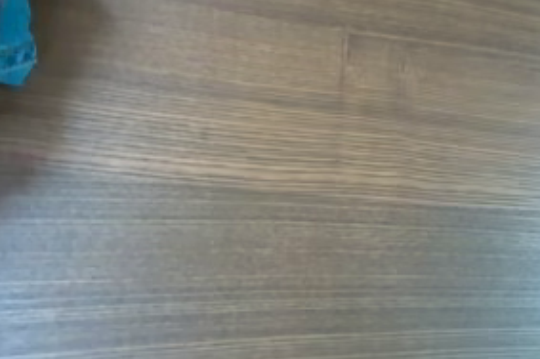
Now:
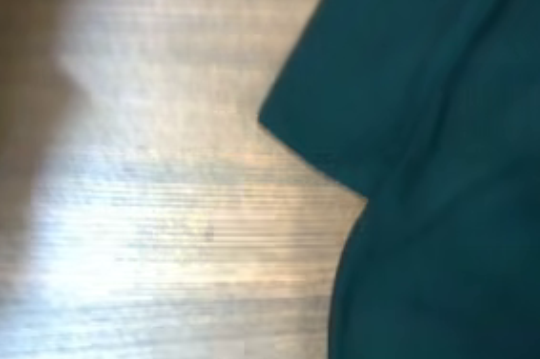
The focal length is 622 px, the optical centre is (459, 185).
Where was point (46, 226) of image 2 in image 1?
[76, 115]
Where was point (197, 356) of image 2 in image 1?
[189, 230]
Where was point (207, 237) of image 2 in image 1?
[203, 136]
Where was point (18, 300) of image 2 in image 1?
[48, 172]
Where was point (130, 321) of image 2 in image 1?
[137, 197]
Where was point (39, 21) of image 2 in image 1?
out of view
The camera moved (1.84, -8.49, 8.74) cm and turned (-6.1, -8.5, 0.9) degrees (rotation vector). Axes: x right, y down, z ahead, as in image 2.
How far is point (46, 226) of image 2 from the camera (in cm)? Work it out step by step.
In image 1: (76, 115)
Lens distortion: small
With the camera's turn undone = (76, 115) rotated by (6.1, 8.5, -0.9) degrees = (187, 60)
Disparity in y = 60 − 226 = -166 px
Pixels from centre = 60 − 185 = -125 px
Depth = (focal length × move down − pixels from centre × move ahead) / disparity = (622 × (-8.49) − (-125) × 8.74) / (-166) = (-5280.78 − (-1092.5)) / (-166) = -4188.28 / (-166) = 25.2 cm
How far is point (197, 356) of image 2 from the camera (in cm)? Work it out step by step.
In image 1: (189, 230)
Lens distortion: small
With the camera's turn undone = (189, 230) rotated by (6.1, 8.5, -0.9) degrees = (293, 166)
Disparity in y = 166 − 356 = -190 px
Pixels from centre = 166 − 185 = -19 px
Depth = (focal length × move down − pixels from centre × move ahead) / disparity = (622 × (-8.49) − (-19) × 8.74) / (-190) = (-5280.78 − (-166.06)) / (-190) = -5114.72 / (-190) = 26.9 cm
